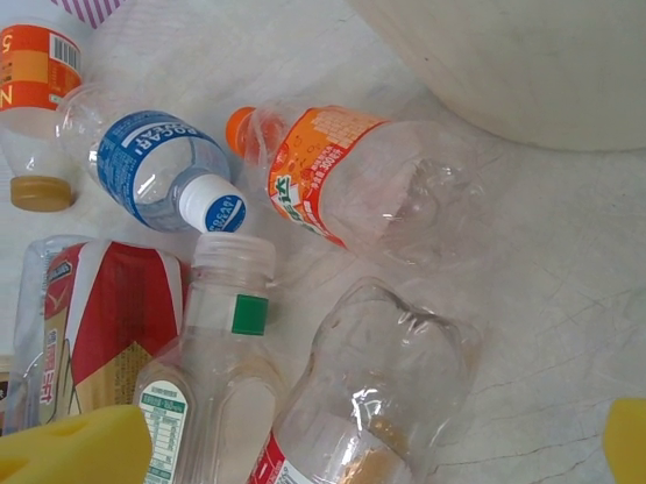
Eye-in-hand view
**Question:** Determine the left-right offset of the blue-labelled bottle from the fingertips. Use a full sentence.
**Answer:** The left/right gap between the gripper fingers and the blue-labelled bottle measures 0.113 metres left.

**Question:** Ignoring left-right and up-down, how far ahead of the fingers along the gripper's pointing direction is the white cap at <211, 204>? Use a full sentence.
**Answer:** Ignoring sideways offset, the white cap at <211, 204> is ahead of the fingertips along the gripper's pointing direction by 0.153 metres.

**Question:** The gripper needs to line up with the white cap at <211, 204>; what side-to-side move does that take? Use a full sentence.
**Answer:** The side offset from the fingertips to the white cap at <211, 204> works out to 0.082 metres left.

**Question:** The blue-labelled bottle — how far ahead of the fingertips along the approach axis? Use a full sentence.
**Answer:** The forward distance from the fingertips along the tool axis to the blue-labelled bottle is 0.171 metres.

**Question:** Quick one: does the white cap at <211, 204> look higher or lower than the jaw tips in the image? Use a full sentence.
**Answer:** The white cap at <211, 204> is higher in the image.

